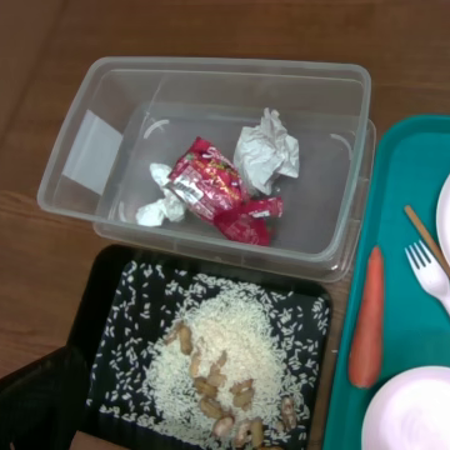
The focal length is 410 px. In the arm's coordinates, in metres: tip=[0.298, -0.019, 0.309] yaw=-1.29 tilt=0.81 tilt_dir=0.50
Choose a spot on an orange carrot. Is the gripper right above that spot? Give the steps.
Orange carrot: pixel (365, 355)
Going straight down, the gripper lands at: (353, 367)
Offset right in the picture ≈ 0.011 m
Offset up in the picture ≈ 0.010 m
Picture right, in the arm's axes = (cos(yaw), sin(yaw)) = (cos(-1.29), sin(-1.29)) = (0.277, -0.961)
Picture up, in the arm's axes = (-sin(yaw), cos(yaw)) = (0.961, 0.277)
Move = offset right × picture right + offset up × picture up = 0.011 × (0.277, -0.961) + 0.010 × (0.961, 0.277) = (0.013, -0.008) m
Goal = tip + move = (0.298, -0.019) + (0.013, -0.008) = (0.311, -0.027) m
Length of the move = √(0.013² + (-0.008)²) = 0.015 m
Lined up (within 0.02 m)? 0.015 < 0.02, so yes
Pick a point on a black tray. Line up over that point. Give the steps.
Black tray: pixel (121, 431)
Going straight down, the gripper lands at: (353, 367)
Offset right in the picture ≈ -0.242 m
Offset up in the picture ≈ -0.067 m
Picture right, in the arm's axes = (cos(yaw), sin(yaw)) = (cos(-1.29), sin(-1.29)) = (0.277, -0.961)
Picture up, in the arm's axes = (-sin(yaw), cos(yaw)) = (0.961, 0.277)
Move = offset right × picture right + offset up × picture up = -0.242 × (0.277, -0.961) + (-0.067) × (0.961, 0.277) = (-0.131, 0.214) m
Goal = tip + move = (0.298, -0.019) + (-0.131, 0.214) = (0.167, 0.195) m
Length of the move = √((-0.131)² + 0.214²) = 0.251 m
Lined up to begin with (within 0.02 m)? 0.251 ≥ 0.02, so no
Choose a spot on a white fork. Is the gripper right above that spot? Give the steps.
White fork: pixel (429, 274)
Going straight down, the gripper lands at: (353, 367)
Offset right in the picture ≈ 0.074 m
Offset up in the picture ≈ 0.084 m
Picture right, in the arm's axes = (cos(yaw), sin(yaw)) = (cos(-1.29), sin(-1.29)) = (0.277, -0.961)
Picture up, in the arm's axes = (-sin(yaw), cos(yaw)) = (0.961, 0.277)
Move = offset right × picture right + offset up × picture up = 0.074 × (0.277, -0.961) + 0.084 × (0.961, 0.277) = (0.101, -0.048) m
Goal = tip + move = (0.298, -0.019) + (0.101, -0.048) = (0.399, -0.067) m
Length of the move = √(0.101² + (-0.048)²) = 0.112 m
Lined up (within 0.02 m)? 0.112 ≥ 0.02, so no
